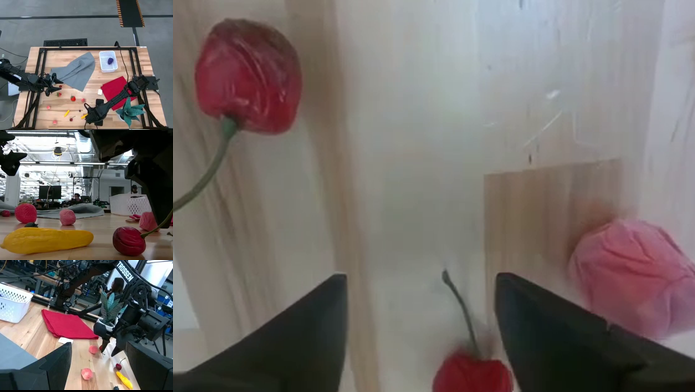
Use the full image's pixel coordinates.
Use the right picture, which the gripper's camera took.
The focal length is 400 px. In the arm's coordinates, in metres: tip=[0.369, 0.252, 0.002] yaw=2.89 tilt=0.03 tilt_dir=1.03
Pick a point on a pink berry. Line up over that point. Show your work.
Pink berry: at (643, 279)
Spot straight below the gripper: (420, 273)
Gap right in the picture ≈ 0.054 m
Gap up in the picture ≈ 0.008 m
Picture right, in the arm's axes = (cos(yaw), sin(yaw)) = (cos(2.89), sin(2.89)) = (-0.969, 0.249)
Picture up, in the arm's axes = (-sin(yaw), cos(yaw)) = (-0.249, -0.969)
Move = gap right × picture right + gap up × picture up = 0.054 × (-0.969, 0.249) + 0.008 × (-0.249, -0.969) = (-0.054, 0.006) m
New position = tip + move = (0.369, 0.252) + (-0.054, 0.006) = (0.315, 0.258) m
Distance to move = √((-0.054)² + 0.006²) = 0.054 m
Lined up to begin with (within 0.02 m)? 0.054 ≥ 0.02, so no
